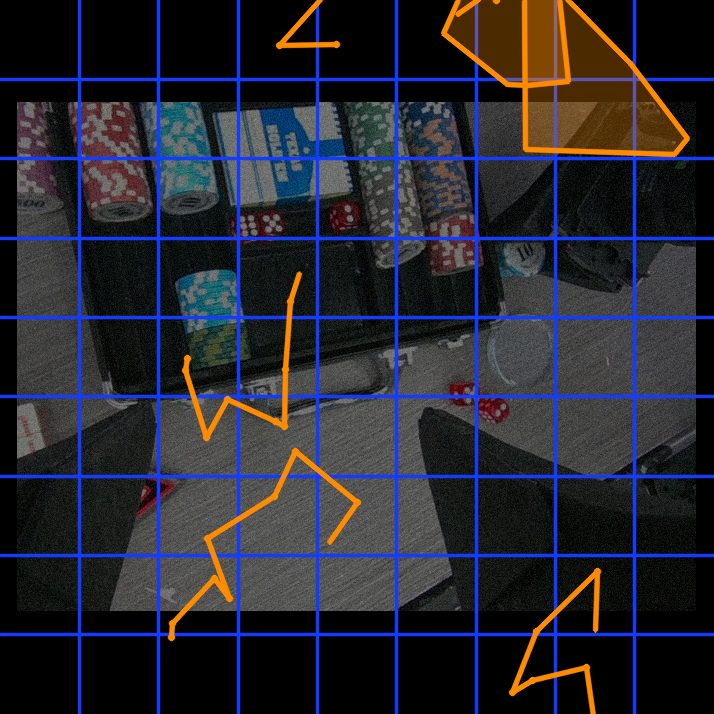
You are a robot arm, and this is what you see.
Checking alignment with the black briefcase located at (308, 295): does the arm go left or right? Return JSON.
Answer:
{"answer": "right"}
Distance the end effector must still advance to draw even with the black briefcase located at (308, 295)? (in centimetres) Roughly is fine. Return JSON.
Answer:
{"answer_cm": 17}
